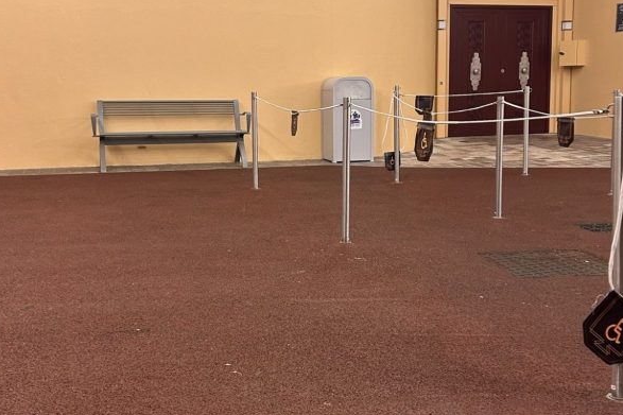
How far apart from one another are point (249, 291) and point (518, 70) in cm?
1146

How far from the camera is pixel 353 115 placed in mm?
11250

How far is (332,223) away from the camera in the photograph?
6.74 metres

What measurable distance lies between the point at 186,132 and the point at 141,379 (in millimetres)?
7961

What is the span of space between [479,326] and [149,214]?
161 inches

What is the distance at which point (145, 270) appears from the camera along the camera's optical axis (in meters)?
5.17

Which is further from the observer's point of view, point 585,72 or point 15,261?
point 585,72

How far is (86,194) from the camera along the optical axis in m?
8.61

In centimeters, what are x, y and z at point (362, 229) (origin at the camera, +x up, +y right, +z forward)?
(-18, 41, 647)

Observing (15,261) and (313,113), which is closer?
(15,261)

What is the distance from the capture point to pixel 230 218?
7.10 meters

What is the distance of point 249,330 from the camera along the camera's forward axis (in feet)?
12.8

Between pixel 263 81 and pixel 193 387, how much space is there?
8.66m

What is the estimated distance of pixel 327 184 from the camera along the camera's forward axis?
927cm

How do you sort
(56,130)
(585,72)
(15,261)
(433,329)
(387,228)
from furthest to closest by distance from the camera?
1. (585,72)
2. (56,130)
3. (387,228)
4. (15,261)
5. (433,329)

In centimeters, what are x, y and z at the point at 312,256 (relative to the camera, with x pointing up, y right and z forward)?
(-34, 1, 550)

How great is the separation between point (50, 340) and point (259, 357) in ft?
3.39

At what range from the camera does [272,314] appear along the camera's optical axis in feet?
13.6

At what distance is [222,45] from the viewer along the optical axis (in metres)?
11.3

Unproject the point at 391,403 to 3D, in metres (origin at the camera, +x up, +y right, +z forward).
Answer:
(-0.74, 0.30, 3.01)

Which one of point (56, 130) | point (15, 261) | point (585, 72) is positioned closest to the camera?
point (15, 261)

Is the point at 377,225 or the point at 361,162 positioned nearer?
the point at 377,225

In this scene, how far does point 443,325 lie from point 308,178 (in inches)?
233
